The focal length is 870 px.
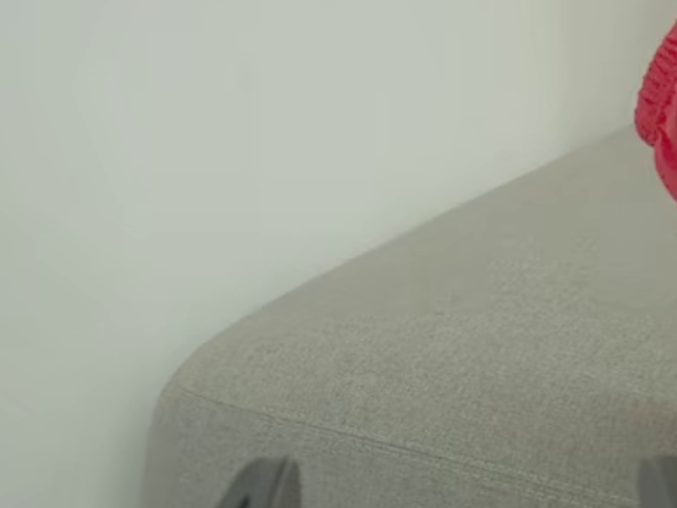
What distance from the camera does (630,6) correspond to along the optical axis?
4.123ft

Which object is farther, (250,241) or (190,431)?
(250,241)

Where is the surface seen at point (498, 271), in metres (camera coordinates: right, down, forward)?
(0.114, 0.013, 0.614)

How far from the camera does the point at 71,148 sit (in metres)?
0.584

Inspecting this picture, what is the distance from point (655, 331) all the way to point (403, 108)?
417 mm

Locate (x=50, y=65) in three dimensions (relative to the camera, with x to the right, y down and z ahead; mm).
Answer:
(-169, -110, 563)

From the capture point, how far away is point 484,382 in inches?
18.85

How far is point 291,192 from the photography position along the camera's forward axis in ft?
2.439

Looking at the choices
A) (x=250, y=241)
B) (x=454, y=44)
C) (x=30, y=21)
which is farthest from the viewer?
(x=454, y=44)

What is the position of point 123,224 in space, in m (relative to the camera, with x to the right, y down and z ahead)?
(-0.142, -0.018, 0.621)

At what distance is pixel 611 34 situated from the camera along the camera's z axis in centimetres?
121.2

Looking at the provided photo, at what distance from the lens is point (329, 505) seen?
486 mm

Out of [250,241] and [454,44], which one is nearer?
[250,241]

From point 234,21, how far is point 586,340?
352mm

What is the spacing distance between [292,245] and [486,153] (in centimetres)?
32.9

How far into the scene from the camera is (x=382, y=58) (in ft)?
2.649

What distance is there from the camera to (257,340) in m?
0.593

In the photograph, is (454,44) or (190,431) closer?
(190,431)

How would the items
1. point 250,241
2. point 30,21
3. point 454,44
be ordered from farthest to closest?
1. point 454,44
2. point 250,241
3. point 30,21

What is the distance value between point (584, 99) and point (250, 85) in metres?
0.639

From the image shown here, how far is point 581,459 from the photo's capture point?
16.40 inches

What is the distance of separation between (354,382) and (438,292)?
0.374ft

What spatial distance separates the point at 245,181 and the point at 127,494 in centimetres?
25.3
